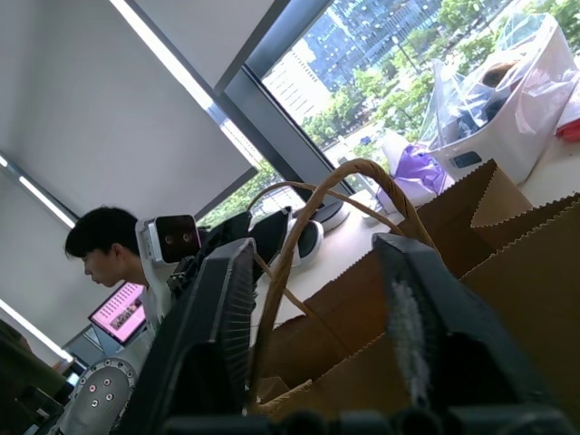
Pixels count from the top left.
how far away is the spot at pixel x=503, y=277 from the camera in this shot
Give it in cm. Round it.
It's 14 cm away.
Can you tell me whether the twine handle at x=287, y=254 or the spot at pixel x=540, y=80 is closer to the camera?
The twine handle at x=287, y=254, by the look of it.
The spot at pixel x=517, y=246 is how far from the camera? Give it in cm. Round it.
14 cm.
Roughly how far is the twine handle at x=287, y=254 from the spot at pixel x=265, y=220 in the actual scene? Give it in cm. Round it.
Around 15 cm, point to point.
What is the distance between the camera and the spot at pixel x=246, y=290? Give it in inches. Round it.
4 in.
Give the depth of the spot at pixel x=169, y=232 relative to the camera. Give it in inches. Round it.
I'd estimate 12 in.
